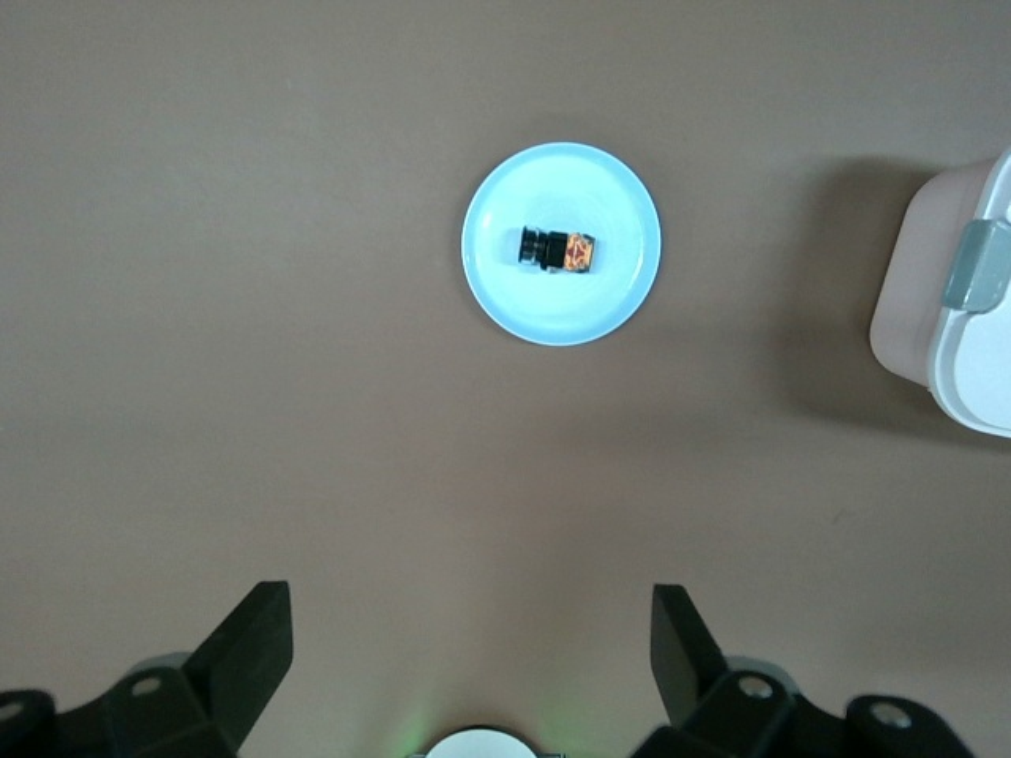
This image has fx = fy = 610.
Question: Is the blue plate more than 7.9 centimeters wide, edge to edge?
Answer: Yes

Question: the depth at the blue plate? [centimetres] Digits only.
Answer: 56.6

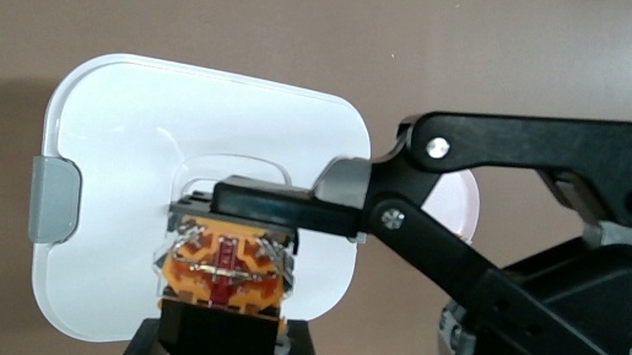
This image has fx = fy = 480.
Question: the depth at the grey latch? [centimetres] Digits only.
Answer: 35.6

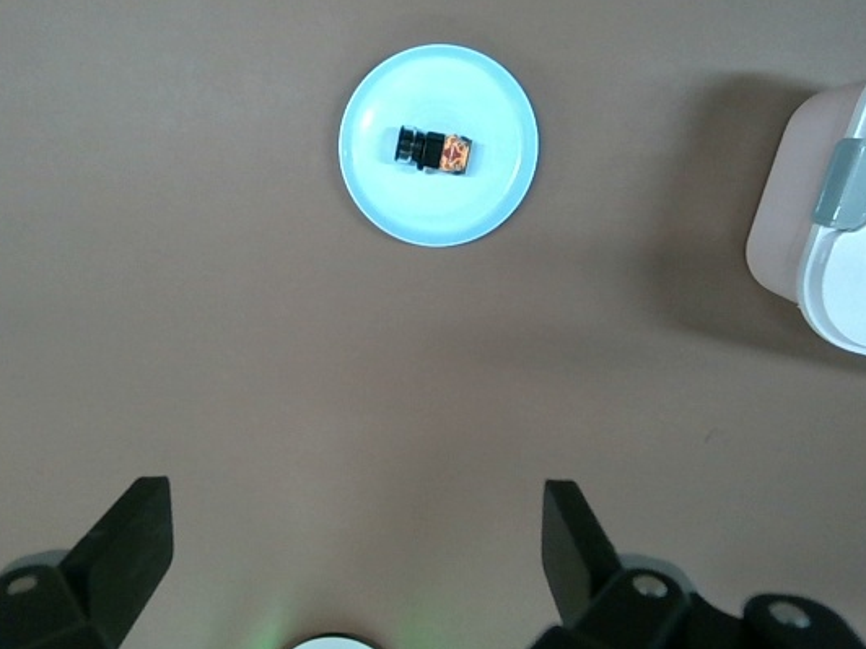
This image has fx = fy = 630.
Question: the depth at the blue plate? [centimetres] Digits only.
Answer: 58.5

